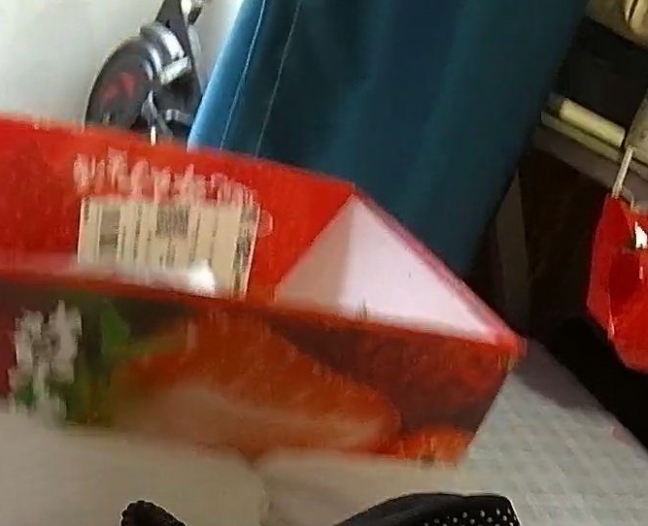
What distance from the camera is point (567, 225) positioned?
3.125ft

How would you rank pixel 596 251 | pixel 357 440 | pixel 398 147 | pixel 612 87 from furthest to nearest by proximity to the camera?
1. pixel 612 87
2. pixel 398 147
3. pixel 596 251
4. pixel 357 440

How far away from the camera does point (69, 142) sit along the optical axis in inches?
17.93

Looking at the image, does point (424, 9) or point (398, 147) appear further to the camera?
point (398, 147)

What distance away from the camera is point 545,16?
0.587 m

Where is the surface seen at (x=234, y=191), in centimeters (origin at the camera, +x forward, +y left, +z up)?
(51.7, 6.3, 5.2)

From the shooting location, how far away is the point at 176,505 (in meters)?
0.263

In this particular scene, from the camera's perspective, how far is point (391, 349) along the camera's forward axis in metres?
0.340

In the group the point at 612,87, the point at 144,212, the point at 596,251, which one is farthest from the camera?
the point at 612,87

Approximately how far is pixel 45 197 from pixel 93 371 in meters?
0.220

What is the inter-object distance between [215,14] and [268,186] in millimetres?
1298

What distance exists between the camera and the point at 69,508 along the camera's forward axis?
0.235 meters

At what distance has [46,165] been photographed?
1.489 ft

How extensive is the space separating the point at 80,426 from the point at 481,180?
46.8 cm

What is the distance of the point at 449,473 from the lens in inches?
14.27

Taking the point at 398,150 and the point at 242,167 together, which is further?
the point at 398,150

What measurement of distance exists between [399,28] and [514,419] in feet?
1.123

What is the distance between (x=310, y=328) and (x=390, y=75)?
354 millimetres

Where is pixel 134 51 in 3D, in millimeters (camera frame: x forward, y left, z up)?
(1782, 468, 559)

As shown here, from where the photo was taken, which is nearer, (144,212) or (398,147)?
(144,212)

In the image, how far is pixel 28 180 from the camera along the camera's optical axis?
45.3 cm

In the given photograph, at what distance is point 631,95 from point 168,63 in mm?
1215

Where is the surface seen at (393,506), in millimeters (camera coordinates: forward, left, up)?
(199, -21, -68)
